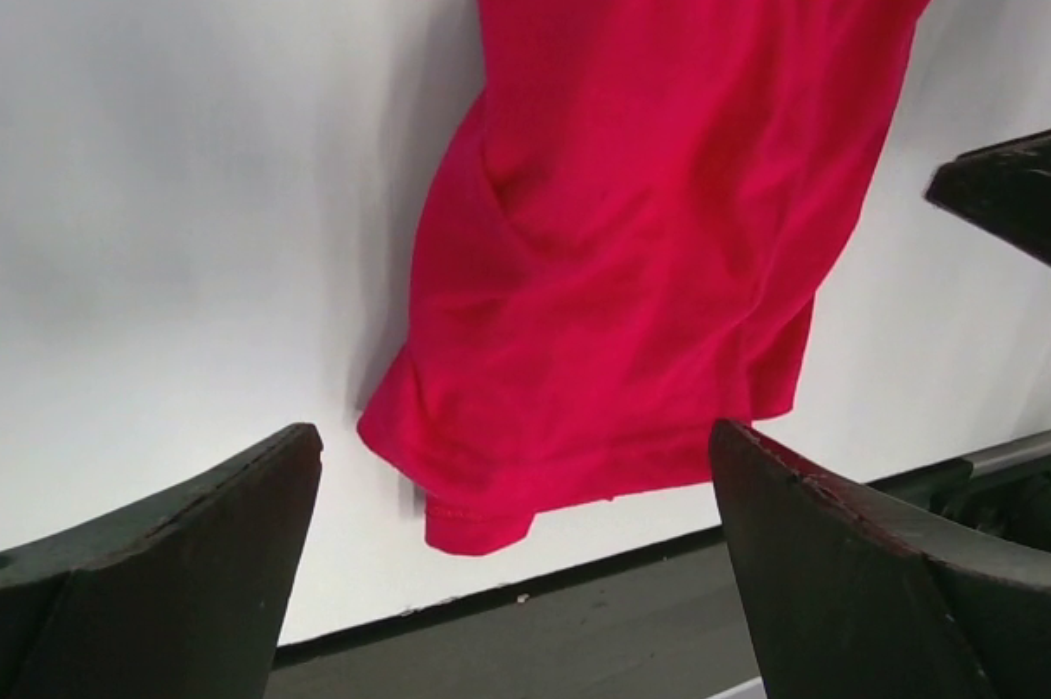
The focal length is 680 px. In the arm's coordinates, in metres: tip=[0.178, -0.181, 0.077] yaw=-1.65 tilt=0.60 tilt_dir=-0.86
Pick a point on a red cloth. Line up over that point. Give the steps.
Red cloth: pixel (646, 192)
Where the gripper would land: (442, 352)
Offset right in the image ~ 0.068 m
Offset up in the image ~ 0.035 m
Image right, in the arm's axes = (cos(yaw), sin(yaw)) = (cos(-1.65), sin(-1.65)) = (-0.079, -0.997)
Image up, in the arm's axes = (-sin(yaw), cos(yaw)) = (0.997, -0.079)
Move = offset right * image right + offset up * image up = 0.068 * (-0.079, -0.997) + 0.035 * (0.997, -0.079) = (0.030, -0.071) m
Goal = tip + move = (0.178, -0.181) + (0.030, -0.071) = (0.208, -0.252) m
Distance to move = sqrt(0.030**2 + (-0.071)**2) = 0.077 m
Lined up before the move (within 0.02 m)? 0.077 >= 0.02, so no
